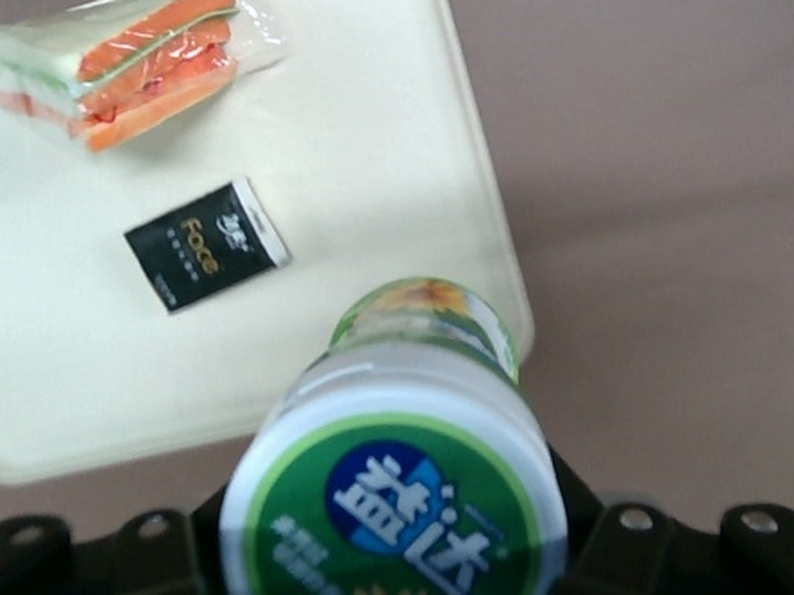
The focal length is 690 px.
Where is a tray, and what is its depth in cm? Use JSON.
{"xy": [54, 363], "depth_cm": 43.1}
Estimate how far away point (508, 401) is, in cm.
11.2
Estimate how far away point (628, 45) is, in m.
0.371
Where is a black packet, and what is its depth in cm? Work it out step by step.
Location: (217, 242)
Endpoints: (147, 275), (267, 219)
Size in the image = sqrt((267 - 147)^2 + (275 - 219)^2) = 132 px
Real size: about 7.3 cm
Depth = focal length * real size / size in the image = 690 * 7.3 / 132 = 38.2 cm
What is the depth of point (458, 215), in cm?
39.5
